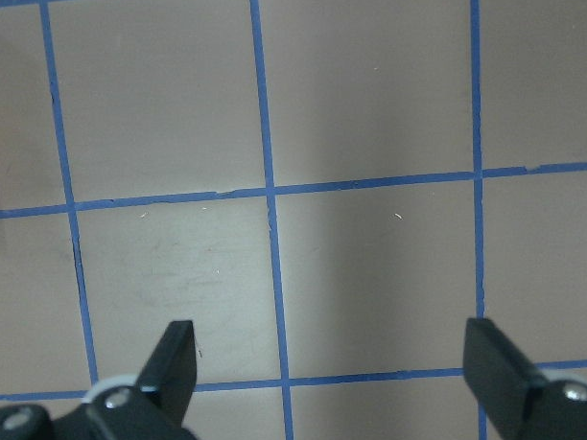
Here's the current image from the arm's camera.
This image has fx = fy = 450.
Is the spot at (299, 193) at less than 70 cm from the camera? yes
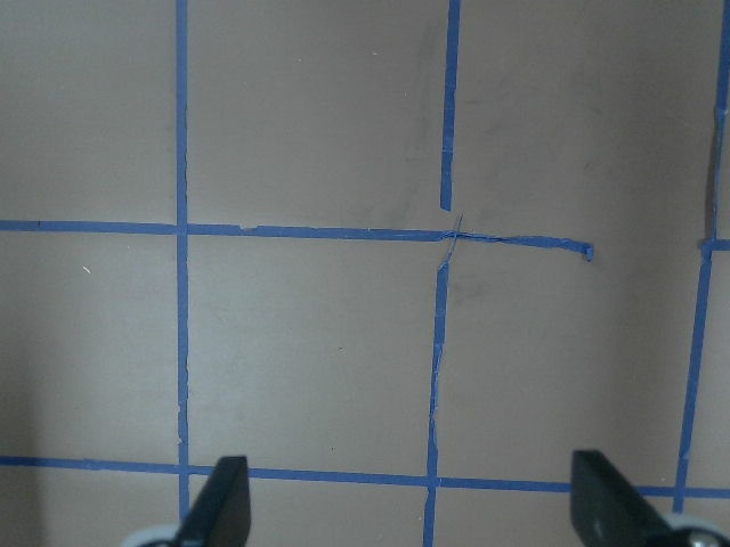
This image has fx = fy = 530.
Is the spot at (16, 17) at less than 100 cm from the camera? yes
